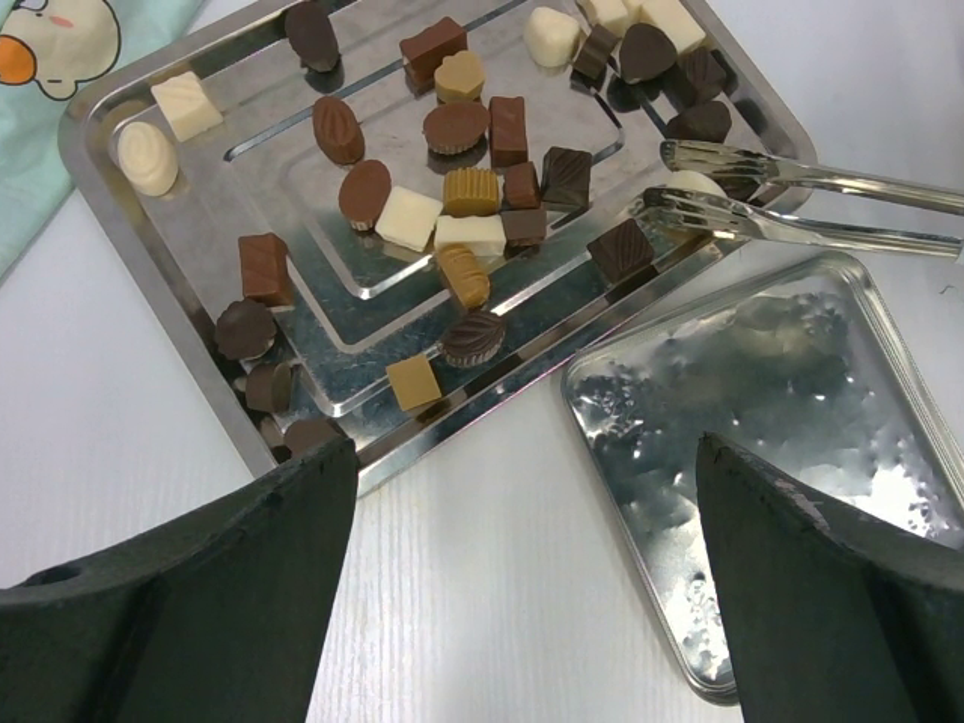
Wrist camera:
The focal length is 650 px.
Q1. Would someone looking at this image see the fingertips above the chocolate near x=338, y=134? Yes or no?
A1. no

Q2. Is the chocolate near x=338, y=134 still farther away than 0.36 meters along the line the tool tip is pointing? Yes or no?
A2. no

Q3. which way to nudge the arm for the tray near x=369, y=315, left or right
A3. left

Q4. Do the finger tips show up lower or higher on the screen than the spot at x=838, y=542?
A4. higher

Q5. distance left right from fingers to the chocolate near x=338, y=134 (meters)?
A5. left: 0.098 meters

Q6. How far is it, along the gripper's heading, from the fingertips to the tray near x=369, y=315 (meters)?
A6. 0.152 meters

